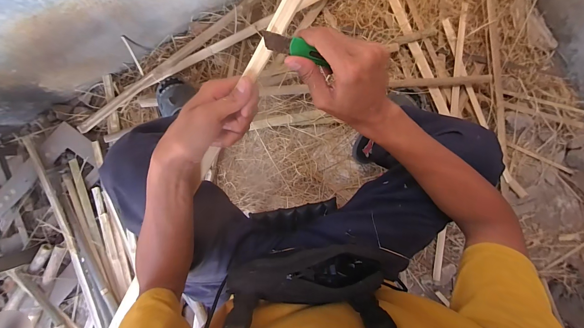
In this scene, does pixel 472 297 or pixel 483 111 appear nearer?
pixel 472 297

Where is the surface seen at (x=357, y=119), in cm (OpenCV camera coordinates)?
(7.9, -5.4, 33.8)

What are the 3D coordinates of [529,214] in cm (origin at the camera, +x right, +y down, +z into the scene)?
(81.0, 17.3, 94.7)

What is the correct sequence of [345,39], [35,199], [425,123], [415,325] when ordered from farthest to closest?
[35,199]
[425,123]
[415,325]
[345,39]

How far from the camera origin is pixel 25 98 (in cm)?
89.2

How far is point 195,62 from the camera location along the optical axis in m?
0.944

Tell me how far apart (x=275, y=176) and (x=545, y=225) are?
0.931 meters

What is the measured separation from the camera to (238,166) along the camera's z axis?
3.248ft

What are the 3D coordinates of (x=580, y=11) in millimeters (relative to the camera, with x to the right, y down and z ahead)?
(835, -441, 803)

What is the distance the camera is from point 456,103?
2.886 ft

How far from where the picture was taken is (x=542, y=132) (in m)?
0.909

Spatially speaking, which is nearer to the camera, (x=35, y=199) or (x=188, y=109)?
(x=188, y=109)

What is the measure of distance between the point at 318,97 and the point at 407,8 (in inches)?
30.51

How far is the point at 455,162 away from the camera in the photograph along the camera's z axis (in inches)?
14.56

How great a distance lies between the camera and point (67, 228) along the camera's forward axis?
0.927 m

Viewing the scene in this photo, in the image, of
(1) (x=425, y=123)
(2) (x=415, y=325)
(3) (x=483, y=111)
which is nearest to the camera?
(2) (x=415, y=325)

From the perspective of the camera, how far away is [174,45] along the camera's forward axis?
3.145ft

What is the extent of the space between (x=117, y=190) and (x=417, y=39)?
0.911 m

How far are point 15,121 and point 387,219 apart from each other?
1242 millimetres

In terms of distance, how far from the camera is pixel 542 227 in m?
0.949

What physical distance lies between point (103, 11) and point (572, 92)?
4.747 feet

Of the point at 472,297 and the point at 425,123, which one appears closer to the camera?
the point at 472,297

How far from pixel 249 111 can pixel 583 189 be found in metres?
1.205
